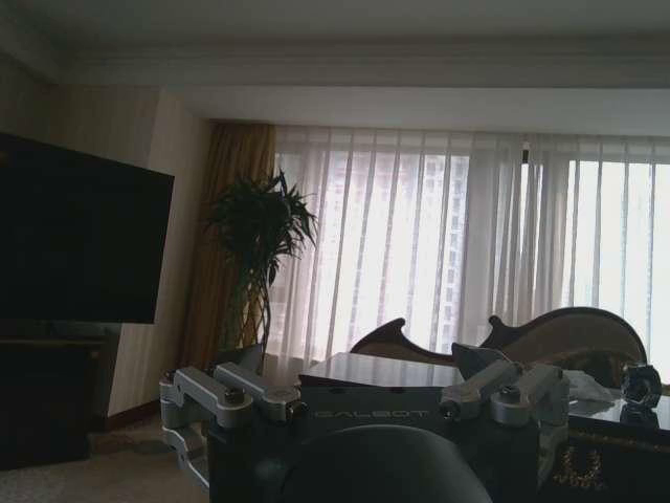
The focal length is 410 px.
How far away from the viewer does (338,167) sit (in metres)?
3.323

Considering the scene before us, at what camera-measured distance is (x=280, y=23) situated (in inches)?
90.63

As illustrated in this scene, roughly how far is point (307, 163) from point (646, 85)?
88.21 inches

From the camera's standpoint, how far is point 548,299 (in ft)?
9.694

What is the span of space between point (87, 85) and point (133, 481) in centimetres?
250.2

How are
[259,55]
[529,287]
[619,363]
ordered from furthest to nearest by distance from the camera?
[529,287] → [259,55] → [619,363]

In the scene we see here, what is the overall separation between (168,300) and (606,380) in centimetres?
278.5

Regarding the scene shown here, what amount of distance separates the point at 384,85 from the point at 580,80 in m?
1.049

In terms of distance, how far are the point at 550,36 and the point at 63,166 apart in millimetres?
2710

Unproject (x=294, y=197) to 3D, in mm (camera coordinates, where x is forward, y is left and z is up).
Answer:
(2680, 265, 387)

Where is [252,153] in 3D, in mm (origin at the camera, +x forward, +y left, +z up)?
(3306, 664, 831)

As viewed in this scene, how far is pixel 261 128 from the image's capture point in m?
3.319

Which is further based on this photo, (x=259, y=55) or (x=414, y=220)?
(x=414, y=220)

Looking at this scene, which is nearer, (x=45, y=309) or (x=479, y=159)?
(x=45, y=309)

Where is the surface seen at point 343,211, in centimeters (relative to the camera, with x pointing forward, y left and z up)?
(326.4, -6.6, 36.3)

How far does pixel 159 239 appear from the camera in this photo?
2528 millimetres

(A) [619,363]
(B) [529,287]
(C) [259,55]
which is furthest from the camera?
(B) [529,287]

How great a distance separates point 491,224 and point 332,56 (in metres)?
1.640

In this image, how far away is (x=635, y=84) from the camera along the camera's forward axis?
2.137 meters

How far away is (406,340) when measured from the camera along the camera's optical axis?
99.05 inches

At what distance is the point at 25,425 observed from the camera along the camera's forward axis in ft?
6.678

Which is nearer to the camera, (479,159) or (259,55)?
(259,55)

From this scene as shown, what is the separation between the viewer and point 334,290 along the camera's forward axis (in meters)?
3.210
